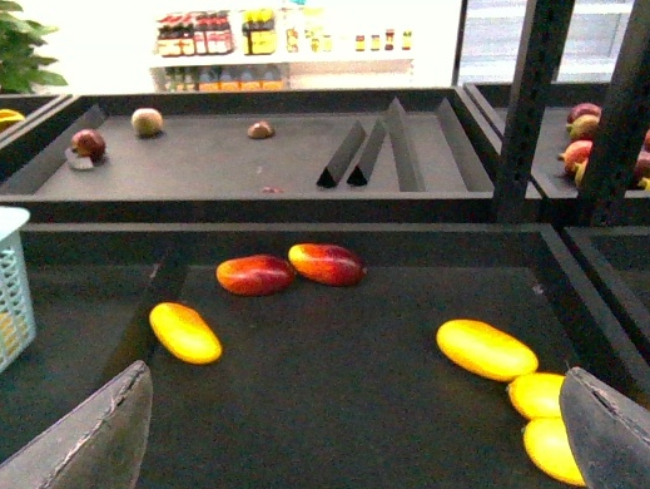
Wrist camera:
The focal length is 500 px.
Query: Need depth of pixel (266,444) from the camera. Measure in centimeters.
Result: 54.9 cm, roughly.
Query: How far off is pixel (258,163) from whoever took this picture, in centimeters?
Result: Its depth is about 124.6 cm.
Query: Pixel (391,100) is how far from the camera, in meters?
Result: It's about 1.566 m away.
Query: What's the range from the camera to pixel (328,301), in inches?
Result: 30.2 in from the camera.
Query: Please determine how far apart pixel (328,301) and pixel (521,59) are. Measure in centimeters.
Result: Best guess: 44.6 cm.
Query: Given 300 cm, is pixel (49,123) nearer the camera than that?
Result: Yep.
